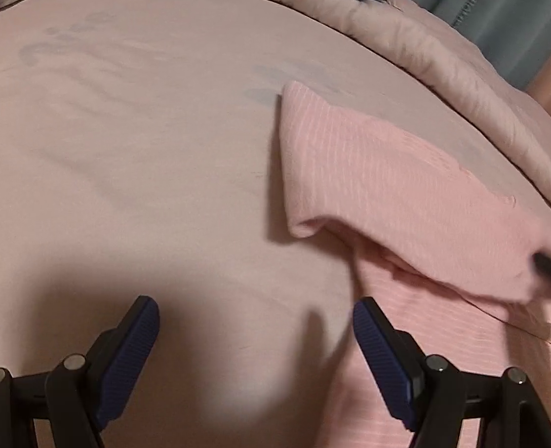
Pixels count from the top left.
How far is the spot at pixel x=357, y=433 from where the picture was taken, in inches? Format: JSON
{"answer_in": 4.1}
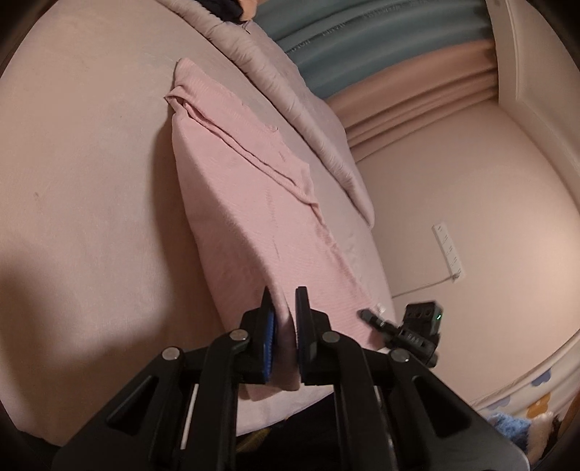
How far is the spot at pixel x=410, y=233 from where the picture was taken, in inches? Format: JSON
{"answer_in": 50.3}
